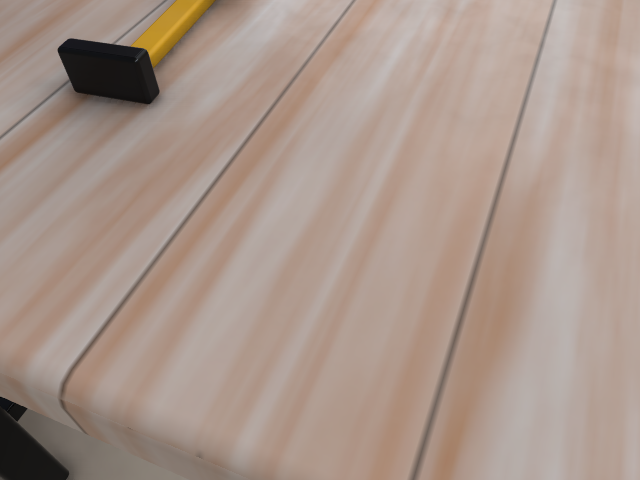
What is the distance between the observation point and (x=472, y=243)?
264 mm

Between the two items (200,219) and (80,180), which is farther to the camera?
(80,180)

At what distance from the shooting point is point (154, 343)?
23.6cm

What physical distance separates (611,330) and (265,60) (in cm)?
26.4

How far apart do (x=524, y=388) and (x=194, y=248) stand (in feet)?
0.515

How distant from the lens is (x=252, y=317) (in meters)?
0.242

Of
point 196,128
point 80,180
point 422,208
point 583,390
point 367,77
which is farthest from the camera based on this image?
point 367,77

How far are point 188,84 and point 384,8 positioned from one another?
0.159 meters

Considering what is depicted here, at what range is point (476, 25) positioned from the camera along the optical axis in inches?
15.55

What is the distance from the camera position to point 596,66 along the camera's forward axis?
35.5 cm

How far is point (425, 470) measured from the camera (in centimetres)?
19.7

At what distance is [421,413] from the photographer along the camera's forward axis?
211 millimetres

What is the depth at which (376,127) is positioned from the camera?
325mm

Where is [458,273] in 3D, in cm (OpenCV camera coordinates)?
(6.2, 1.5, 25.3)

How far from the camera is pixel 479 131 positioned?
1.043ft

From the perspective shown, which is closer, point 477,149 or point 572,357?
point 572,357

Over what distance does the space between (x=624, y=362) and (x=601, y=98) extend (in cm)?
17.9

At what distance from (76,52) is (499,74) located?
0.257 meters

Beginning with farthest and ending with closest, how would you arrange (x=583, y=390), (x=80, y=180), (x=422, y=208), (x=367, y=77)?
(x=367, y=77)
(x=80, y=180)
(x=422, y=208)
(x=583, y=390)

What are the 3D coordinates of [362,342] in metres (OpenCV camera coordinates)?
(0.017, 0.042, 0.232)

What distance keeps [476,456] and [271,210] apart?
0.148 meters

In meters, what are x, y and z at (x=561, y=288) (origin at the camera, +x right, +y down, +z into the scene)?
(0.104, 0.021, 0.245)

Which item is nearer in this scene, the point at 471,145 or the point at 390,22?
the point at 471,145
